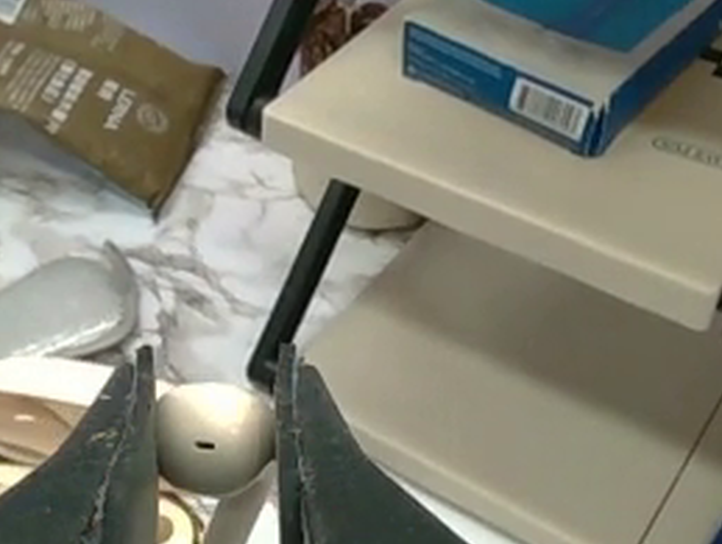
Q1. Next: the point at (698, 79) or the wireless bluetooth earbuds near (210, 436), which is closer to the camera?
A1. The wireless bluetooth earbuds near (210, 436) sits closer.

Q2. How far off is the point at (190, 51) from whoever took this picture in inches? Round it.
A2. I'd estimate 38 in.

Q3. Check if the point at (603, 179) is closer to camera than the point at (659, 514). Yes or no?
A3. Yes

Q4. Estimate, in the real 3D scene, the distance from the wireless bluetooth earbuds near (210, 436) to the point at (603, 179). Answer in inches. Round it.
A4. roughly 15 in

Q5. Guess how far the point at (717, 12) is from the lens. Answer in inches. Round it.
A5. I'd say 22 in.

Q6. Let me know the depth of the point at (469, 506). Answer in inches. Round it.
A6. Estimated at 25 in.

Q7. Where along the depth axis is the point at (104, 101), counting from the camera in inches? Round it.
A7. I'd estimate 32 in.

